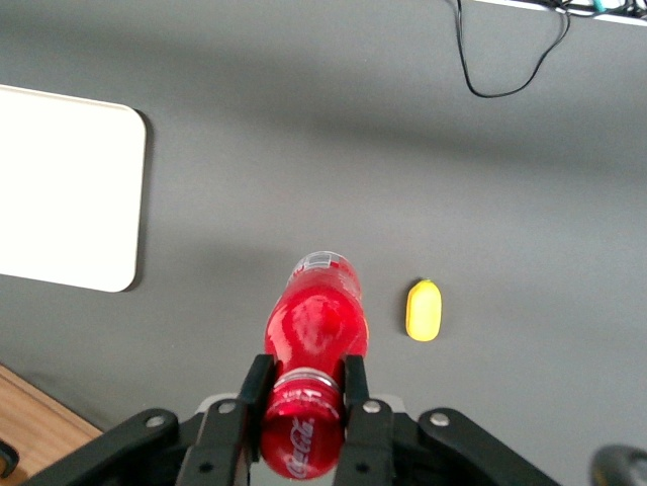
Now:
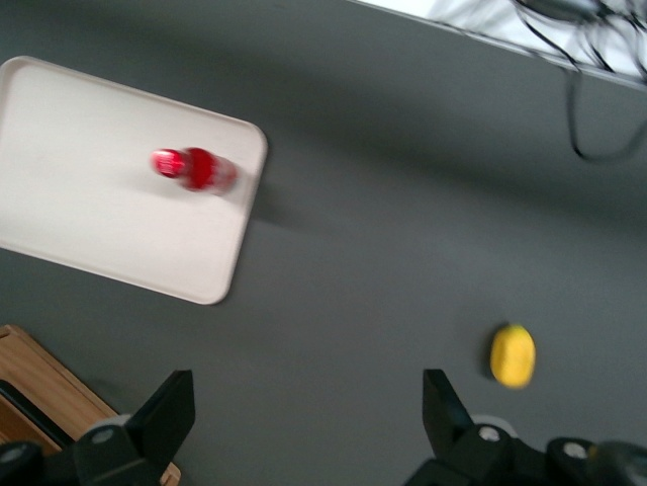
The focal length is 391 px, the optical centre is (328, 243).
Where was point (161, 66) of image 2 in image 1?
[29, 58]
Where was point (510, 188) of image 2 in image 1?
[405, 139]
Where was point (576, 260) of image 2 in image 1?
[486, 206]
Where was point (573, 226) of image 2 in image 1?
[478, 170]
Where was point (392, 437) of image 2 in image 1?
hidden
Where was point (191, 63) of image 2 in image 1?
[59, 50]
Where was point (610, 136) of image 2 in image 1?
[508, 68]
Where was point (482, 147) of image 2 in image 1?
[370, 98]
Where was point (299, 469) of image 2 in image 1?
hidden
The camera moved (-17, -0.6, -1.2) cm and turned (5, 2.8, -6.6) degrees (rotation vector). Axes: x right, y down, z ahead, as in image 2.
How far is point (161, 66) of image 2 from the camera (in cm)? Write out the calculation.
Match in image 1: (29, 58)
Lens distortion: small
Corrected for the turn = (29, 58) rotated by (-5, -2.8, 6.6) degrees = (32, 59)
Disparity in x = 32 - 161 = -129 px
Pixels from centre = 32 - 328 = -296 px
Depth = (focal length * move right - pixels from centre * move ahead) / disparity = (391 * (-17) - (-296) * (-1.2)) / (-129) = (-6647 - 355.2) / (-129) = -7002.2 / (-129) = 54.3 cm
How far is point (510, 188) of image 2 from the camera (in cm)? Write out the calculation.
Match in image 1: (405, 139)
Lens distortion: small
Corrected for the turn = (405, 139) rotated by (-5, -2.8, 6.6) degrees = (393, 184)
Disparity in x = 393 - 510 = -117 px
Pixels from centre = 393 - 328 = 65 px
Depth = (focal length * move right - pixels from centre * move ahead) / disparity = (391 * (-17) - 65 * (-1.2)) / (-117) = (-6647 - (-78)) / (-117) = -6569 / (-117) = 56.1 cm
